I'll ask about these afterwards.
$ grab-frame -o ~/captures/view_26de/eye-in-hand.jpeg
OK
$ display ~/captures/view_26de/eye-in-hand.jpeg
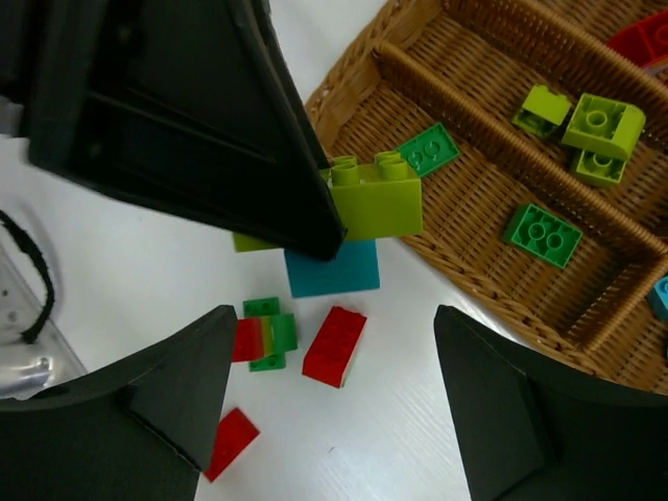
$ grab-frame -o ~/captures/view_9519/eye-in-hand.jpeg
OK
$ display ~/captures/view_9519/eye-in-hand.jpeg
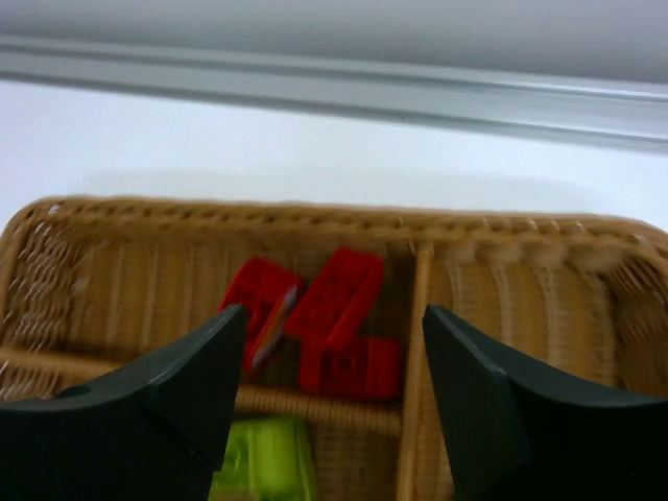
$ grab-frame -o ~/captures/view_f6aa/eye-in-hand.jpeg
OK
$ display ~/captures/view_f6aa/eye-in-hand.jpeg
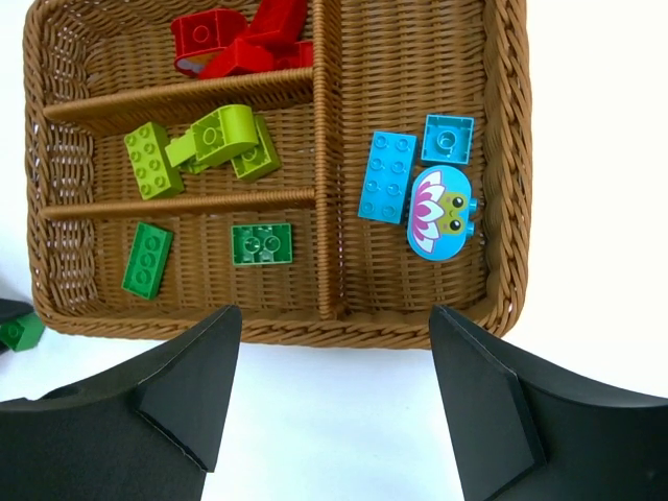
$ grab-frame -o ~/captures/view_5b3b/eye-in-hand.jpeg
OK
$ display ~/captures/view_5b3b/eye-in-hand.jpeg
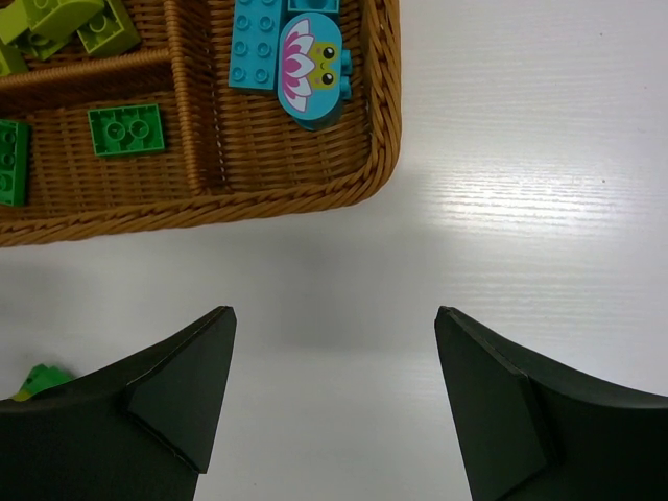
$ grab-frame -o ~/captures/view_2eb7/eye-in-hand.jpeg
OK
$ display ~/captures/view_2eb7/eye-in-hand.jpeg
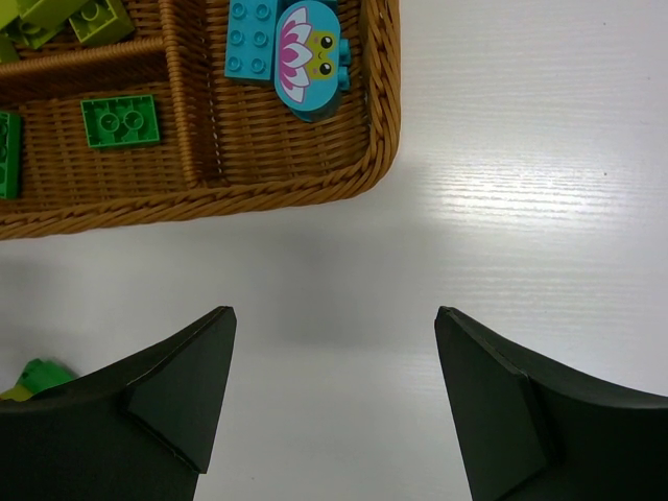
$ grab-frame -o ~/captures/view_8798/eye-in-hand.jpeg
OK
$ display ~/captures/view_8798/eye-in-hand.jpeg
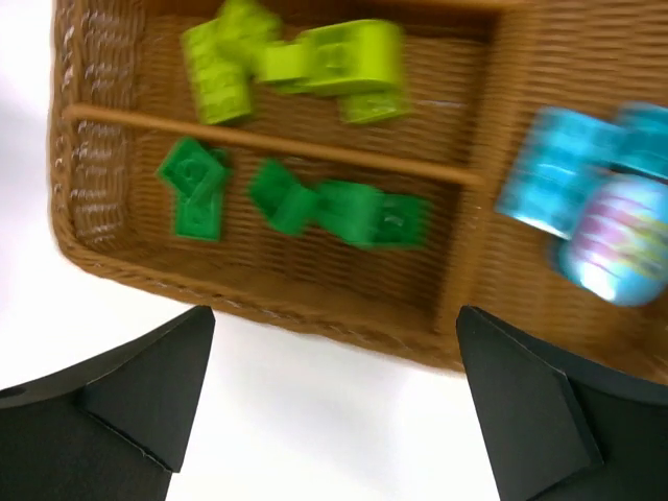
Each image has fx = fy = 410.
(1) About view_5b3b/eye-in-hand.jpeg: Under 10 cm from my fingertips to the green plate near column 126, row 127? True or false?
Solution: False
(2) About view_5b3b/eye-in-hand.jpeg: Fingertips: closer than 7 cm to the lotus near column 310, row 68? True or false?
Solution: False
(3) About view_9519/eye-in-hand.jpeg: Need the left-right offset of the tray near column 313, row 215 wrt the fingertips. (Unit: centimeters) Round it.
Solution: Left 1 cm
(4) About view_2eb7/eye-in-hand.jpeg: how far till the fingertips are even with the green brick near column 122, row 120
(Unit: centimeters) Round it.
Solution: 18 cm
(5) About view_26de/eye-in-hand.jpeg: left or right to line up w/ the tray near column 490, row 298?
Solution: Right
